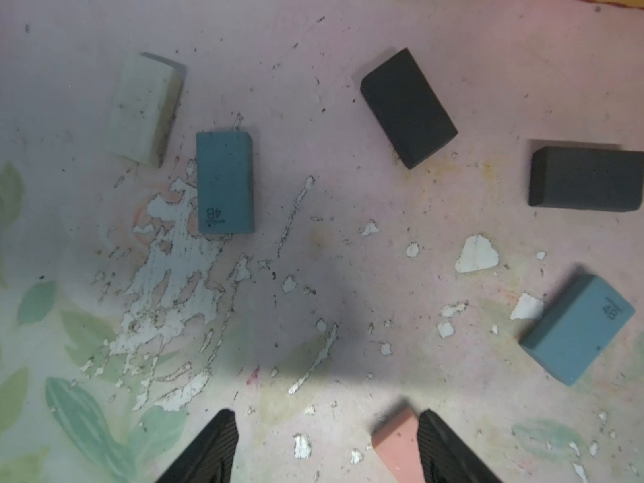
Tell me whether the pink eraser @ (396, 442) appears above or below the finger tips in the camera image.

Below.

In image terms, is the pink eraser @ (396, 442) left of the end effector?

No.

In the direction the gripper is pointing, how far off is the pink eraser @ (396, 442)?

Approx. 0.013 m.

